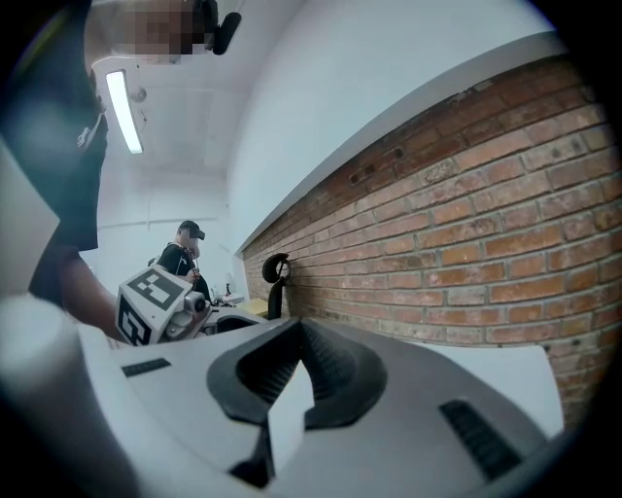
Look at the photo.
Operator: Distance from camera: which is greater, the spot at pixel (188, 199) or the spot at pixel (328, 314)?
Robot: spot at pixel (188, 199)
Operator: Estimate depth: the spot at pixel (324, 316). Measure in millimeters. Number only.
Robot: 744
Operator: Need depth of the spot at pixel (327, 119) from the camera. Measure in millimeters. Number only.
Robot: 423
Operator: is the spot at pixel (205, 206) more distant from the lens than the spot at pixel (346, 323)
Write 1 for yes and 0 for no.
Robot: 1
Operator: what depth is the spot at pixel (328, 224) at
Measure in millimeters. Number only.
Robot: 671
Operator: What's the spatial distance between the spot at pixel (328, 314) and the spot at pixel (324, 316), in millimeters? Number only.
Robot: 45
